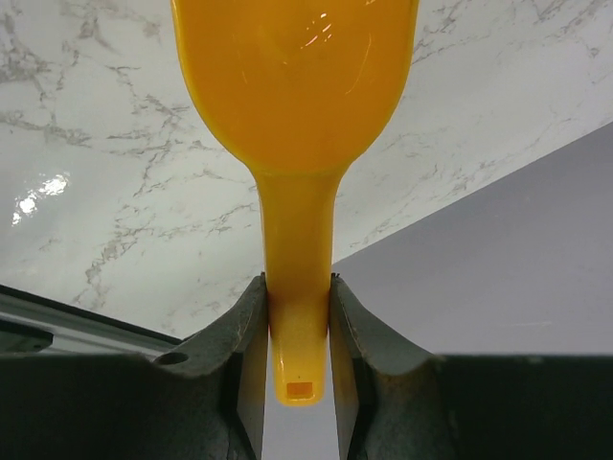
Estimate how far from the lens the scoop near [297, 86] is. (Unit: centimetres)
9.6
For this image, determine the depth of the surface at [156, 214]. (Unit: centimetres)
29.5
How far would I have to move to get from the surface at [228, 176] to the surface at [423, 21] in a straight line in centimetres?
16.8
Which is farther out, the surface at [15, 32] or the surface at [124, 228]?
surface at [124, 228]
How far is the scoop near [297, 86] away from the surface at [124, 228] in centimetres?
24.8
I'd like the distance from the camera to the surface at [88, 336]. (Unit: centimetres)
40.6
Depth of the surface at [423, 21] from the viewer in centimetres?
23.0
